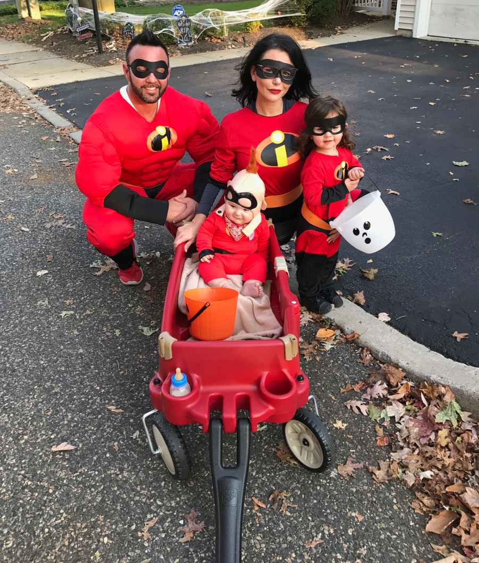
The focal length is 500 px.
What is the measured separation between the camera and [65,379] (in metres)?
3.14

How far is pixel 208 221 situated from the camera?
3.08 m

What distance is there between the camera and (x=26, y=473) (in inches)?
100

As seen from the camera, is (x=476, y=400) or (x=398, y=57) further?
(x=398, y=57)

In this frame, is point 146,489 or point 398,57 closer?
point 146,489

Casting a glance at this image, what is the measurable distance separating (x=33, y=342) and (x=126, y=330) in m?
0.63

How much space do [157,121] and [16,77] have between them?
9029mm

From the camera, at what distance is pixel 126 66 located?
338 cm

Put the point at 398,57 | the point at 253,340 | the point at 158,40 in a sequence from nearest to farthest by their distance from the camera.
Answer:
1. the point at 253,340
2. the point at 158,40
3. the point at 398,57

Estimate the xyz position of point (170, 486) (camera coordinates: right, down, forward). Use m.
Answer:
(-0.34, 1.01, 2.47)

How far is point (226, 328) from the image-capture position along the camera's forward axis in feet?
8.31

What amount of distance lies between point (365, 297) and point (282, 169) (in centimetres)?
121

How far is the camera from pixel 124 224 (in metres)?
3.56

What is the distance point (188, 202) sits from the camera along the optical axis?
11.5 feet

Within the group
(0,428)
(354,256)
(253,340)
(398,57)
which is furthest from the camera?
(398,57)

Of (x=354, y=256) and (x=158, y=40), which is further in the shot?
(x=354, y=256)

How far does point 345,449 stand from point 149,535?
107cm

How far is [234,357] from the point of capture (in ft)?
7.43

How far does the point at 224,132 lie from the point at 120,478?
2.17m

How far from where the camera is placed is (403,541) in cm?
223

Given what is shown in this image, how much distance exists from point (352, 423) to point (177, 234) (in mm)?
1523

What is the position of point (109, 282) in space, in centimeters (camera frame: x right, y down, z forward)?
(-105, 1, 407)

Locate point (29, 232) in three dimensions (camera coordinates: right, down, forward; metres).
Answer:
(-2.05, -0.48, 4.88)
